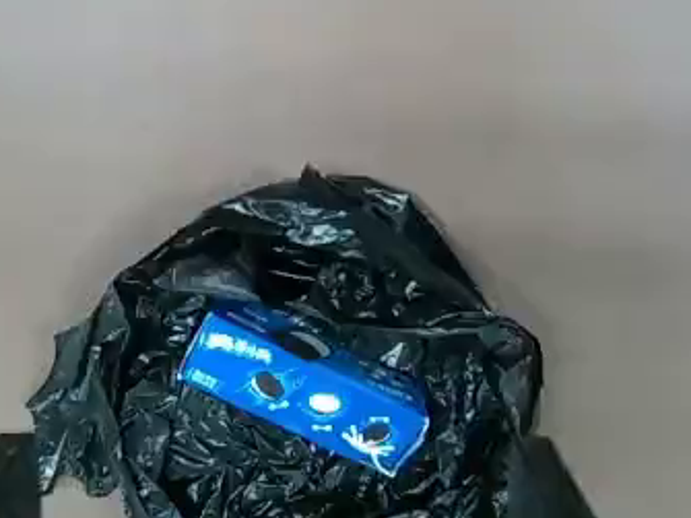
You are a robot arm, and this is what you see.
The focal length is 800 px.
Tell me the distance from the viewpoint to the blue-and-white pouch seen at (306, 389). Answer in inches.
approximately 22.1 in
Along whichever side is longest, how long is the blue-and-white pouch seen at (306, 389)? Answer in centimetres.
approximately 17.7 cm
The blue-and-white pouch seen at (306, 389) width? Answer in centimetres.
approximately 6.2 cm
